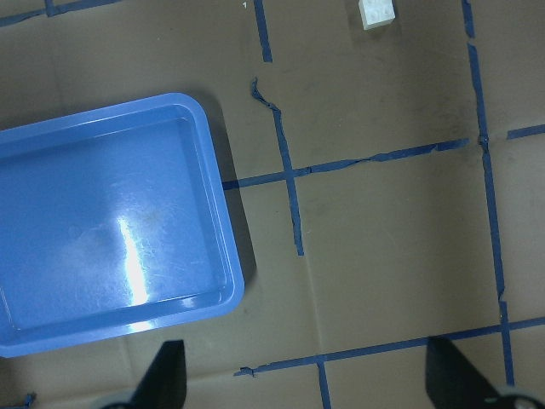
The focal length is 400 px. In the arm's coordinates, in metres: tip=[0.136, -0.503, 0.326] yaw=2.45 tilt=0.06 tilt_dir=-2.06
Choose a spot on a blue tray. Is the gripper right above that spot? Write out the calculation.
Blue tray: pixel (117, 242)
Going straight down, the gripper lands at: (288, 237)
Error right in the picture ≈ -0.213 m
Error up in the picture ≈ -0.002 m
Picture right, in the arm's axes = (cos(yaw), sin(yaw)) = (cos(2.45), sin(2.45)) = (-0.770, 0.638)
Picture up, in the arm's axes = (-sin(yaw), cos(yaw)) = (-0.638, -0.770)
Move = error right · picture right + error up · picture up = -0.213 · (-0.770, 0.638) + (-0.002) · (-0.638, -0.770) = (0.165, -0.134) m
New position = tip + move = (0.136, -0.503) + (0.165, -0.134) = (0.301, -0.637) m
Distance to move = √(0.165² + (-0.134)²) = 0.213 m
Lined up (within 0.02 m)? 0.213 ≥ 0.02, so no
